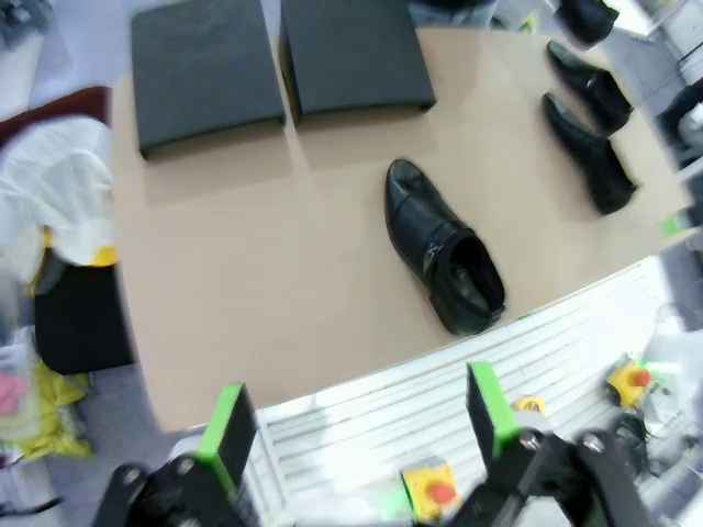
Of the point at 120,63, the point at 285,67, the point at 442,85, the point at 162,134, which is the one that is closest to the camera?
the point at 162,134

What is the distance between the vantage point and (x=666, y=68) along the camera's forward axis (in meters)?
2.703

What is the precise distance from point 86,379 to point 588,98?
1.688 m

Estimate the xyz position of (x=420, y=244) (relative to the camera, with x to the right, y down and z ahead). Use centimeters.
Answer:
(8.8, -3.4, 52.0)

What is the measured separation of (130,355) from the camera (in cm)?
92.1

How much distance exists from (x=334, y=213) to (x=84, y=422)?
4.200 ft

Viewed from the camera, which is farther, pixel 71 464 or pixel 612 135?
pixel 71 464

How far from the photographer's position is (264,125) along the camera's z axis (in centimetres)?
58.6

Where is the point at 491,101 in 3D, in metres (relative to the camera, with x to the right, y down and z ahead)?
(0.265, -0.321, 0.686)

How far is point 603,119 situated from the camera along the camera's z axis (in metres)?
0.706

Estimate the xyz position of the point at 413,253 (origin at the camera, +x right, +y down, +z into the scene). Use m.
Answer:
(0.081, -0.023, 0.533)

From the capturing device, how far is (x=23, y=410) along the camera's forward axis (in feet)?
3.107

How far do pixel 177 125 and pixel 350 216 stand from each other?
0.280 meters

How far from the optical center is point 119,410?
3.896 ft

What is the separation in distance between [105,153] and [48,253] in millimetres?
408

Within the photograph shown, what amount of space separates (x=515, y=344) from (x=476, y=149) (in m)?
0.371

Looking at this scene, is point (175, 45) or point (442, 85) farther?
point (442, 85)

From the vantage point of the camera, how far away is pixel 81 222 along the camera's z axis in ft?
2.892

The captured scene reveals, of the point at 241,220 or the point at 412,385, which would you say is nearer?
the point at 241,220

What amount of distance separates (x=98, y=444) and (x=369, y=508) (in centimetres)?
113.8

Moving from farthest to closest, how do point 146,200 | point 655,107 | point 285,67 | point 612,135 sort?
point 655,107 → point 612,135 → point 285,67 → point 146,200

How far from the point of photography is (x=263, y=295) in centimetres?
52.0

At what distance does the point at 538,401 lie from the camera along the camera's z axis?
669 mm
